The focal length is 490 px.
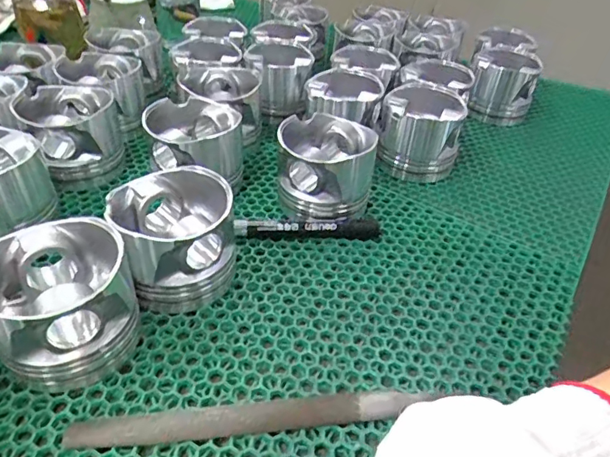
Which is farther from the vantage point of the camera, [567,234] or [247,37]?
[247,37]

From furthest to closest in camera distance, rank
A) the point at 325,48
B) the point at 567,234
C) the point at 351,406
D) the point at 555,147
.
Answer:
the point at 325,48 → the point at 555,147 → the point at 567,234 → the point at 351,406

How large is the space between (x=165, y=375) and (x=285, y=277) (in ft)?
0.39

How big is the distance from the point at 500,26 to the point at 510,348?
1.828ft

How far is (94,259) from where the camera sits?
0.34m

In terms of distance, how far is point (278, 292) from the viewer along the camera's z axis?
38.1 centimetres

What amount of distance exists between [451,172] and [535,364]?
0.25m

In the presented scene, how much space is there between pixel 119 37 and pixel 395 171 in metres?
0.38

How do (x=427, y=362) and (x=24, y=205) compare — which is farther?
(x=24, y=205)

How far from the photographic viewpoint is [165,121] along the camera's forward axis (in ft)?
1.48

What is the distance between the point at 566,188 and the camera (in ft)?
1.76

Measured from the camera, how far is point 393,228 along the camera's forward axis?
45.2 centimetres

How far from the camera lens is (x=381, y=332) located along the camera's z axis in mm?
359

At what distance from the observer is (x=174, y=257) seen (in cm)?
32.7

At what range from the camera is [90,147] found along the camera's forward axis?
44.5cm

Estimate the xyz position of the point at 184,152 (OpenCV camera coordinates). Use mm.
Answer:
(-104, -66, 419)

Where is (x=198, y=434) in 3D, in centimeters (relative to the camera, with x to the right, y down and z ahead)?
(-6.3, 12.2, 28.7)

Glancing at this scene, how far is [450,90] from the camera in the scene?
0.53 metres

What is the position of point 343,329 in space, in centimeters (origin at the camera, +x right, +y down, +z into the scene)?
(2.9, 7.4, 35.9)

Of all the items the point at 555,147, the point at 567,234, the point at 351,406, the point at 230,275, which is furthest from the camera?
the point at 555,147

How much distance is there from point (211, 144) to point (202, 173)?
78 mm

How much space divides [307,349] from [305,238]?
115 millimetres

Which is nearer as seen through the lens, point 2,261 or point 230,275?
point 2,261
